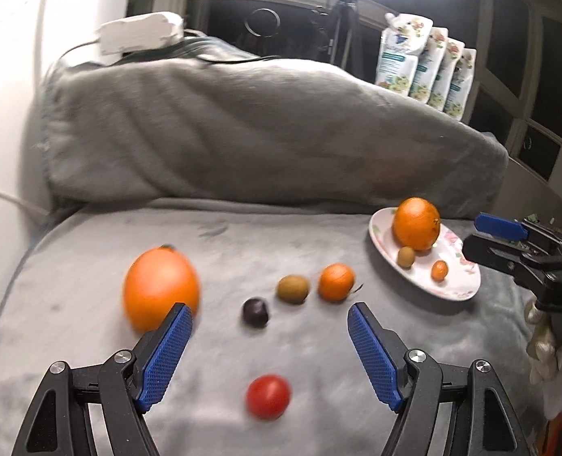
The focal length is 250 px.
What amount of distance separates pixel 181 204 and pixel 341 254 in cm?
21.6

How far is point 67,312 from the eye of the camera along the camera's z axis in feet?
0.53

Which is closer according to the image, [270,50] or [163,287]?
[163,287]

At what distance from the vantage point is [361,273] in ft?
0.90

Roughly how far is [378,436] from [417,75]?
639mm

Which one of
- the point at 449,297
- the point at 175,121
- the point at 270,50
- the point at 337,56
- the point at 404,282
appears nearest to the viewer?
the point at 449,297

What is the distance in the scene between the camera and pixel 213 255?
25.9 cm

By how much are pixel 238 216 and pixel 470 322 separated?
0.33 m

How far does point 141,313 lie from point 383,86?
1.925 feet

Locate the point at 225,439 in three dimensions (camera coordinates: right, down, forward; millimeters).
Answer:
(-36, 141, 119)

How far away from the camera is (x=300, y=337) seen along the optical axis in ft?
0.65

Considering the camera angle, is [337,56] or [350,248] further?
[337,56]

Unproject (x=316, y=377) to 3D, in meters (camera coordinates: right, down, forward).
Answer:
(0.030, 0.117, 0.170)

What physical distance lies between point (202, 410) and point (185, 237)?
190 mm

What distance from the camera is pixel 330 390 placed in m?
0.16

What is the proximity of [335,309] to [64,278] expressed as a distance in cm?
28.8

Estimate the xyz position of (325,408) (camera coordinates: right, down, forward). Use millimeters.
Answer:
(35, 134, 148)

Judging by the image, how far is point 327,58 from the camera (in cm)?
34.6

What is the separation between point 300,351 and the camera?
18.8 centimetres

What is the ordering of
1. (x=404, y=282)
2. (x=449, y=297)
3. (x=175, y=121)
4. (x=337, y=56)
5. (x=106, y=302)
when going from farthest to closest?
(x=337, y=56), (x=404, y=282), (x=175, y=121), (x=449, y=297), (x=106, y=302)

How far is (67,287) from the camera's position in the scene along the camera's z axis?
7.10 inches

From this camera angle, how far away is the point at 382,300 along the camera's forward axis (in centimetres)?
24.4
